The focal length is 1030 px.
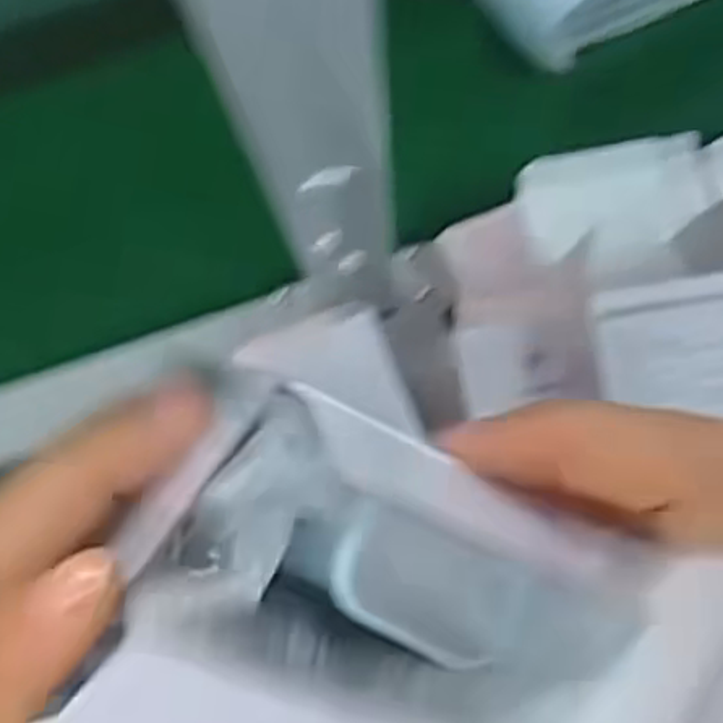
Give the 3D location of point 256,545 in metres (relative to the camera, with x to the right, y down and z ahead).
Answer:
(-0.015, 0.027, 0.153)

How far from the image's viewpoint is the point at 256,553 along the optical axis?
153mm

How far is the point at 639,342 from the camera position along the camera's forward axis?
392 millimetres

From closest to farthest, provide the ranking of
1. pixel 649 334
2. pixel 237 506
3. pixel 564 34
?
pixel 237 506
pixel 649 334
pixel 564 34

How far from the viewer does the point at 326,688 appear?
0.17 m

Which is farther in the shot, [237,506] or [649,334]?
[649,334]

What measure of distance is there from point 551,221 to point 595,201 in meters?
0.02

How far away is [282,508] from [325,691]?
0.04 meters

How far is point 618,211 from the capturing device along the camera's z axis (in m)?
0.47

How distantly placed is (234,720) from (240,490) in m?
0.04

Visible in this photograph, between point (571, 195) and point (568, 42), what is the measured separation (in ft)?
0.54

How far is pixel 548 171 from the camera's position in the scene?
480 mm

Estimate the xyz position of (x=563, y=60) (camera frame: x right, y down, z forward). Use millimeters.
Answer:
(120, -179, 595)

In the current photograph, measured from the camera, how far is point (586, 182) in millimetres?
474

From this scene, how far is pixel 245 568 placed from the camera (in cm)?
15.4

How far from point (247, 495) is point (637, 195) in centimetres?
36.7

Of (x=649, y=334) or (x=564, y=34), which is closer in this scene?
(x=649, y=334)

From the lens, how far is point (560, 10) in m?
0.59

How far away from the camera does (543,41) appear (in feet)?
1.94

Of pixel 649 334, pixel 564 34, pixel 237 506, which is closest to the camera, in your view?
pixel 237 506

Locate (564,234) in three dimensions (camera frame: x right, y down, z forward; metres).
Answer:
(0.096, -0.060, 0.477)
